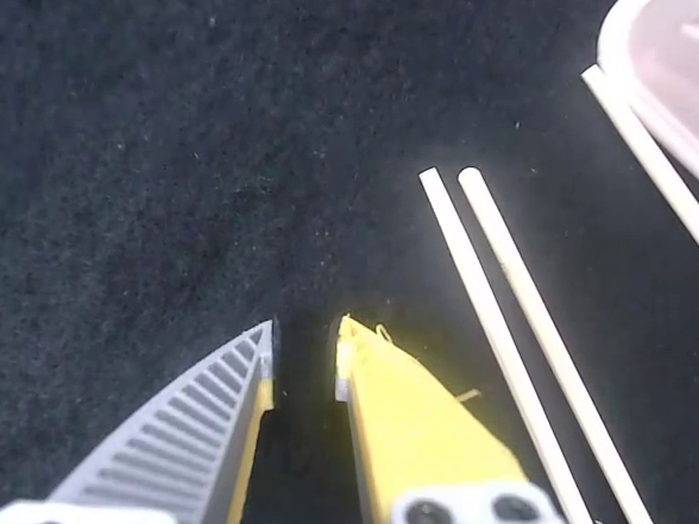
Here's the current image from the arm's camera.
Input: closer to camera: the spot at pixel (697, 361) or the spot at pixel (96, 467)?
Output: the spot at pixel (96, 467)
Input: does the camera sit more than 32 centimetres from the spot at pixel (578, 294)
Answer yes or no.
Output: no
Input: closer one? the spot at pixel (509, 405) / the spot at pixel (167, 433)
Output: the spot at pixel (167, 433)
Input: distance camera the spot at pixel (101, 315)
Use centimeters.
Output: around 12.6 centimetres
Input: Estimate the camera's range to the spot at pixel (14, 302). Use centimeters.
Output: around 12.3 centimetres
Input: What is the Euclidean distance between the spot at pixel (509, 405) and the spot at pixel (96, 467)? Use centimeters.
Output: around 10.4 centimetres
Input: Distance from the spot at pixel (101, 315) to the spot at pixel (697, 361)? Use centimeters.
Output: around 16.1 centimetres
